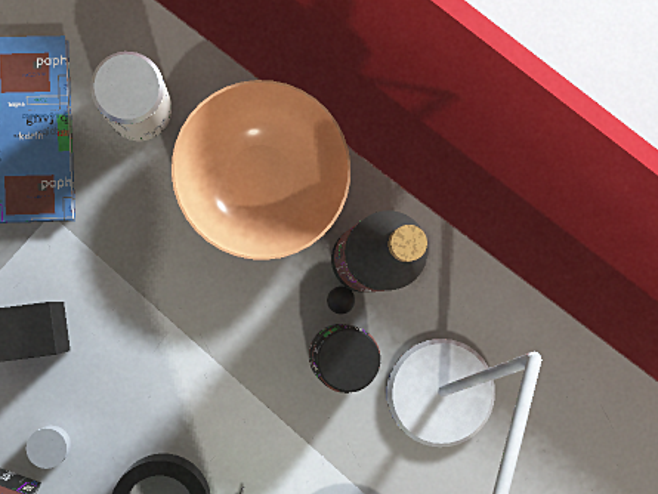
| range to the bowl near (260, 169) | 107.6 centimetres. |
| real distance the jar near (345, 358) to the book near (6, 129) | 45.1 centimetres. |
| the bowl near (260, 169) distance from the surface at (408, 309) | 23.4 centimetres. |
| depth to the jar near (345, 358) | 98.1 centimetres. |
